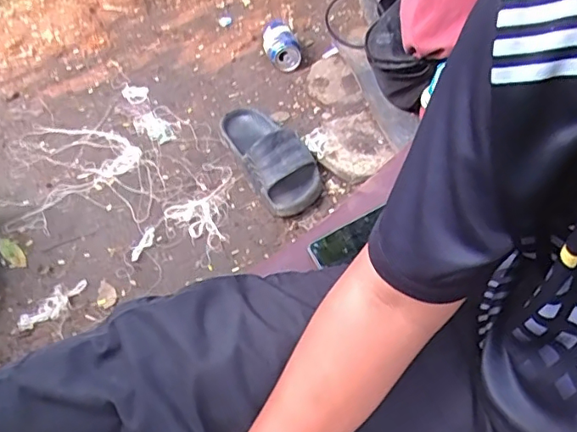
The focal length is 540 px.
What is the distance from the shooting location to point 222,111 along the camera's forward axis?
3.481 feet

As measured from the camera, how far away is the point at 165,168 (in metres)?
0.957

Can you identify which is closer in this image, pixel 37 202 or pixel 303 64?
pixel 37 202

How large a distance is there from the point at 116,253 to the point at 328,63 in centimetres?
55.8

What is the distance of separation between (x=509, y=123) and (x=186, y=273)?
62.4 centimetres

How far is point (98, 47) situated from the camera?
47.13 inches

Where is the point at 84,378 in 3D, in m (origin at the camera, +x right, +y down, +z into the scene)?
(-0.198, 0.158, 0.528)

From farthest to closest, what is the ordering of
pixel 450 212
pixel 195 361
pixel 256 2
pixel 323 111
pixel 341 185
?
pixel 256 2 > pixel 323 111 > pixel 341 185 > pixel 195 361 > pixel 450 212

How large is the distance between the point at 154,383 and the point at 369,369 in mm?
205

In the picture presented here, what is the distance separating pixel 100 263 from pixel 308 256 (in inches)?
13.61

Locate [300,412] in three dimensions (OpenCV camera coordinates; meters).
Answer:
(0.010, 0.159, 0.439)

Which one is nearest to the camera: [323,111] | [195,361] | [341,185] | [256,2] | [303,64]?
[195,361]

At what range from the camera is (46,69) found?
1.190m

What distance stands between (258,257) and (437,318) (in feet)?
1.414

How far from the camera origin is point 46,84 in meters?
1.143

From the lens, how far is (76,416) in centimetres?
53.4

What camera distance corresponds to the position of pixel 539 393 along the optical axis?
0.381 m

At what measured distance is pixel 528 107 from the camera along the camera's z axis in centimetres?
27.6

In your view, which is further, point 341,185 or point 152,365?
point 341,185

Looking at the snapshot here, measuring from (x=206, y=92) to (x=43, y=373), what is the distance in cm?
69.1

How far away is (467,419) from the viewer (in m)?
0.473

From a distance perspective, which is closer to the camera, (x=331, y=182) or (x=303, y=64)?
(x=331, y=182)

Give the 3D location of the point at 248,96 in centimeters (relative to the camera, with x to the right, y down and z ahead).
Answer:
(-8.1, -24.2, 109.5)
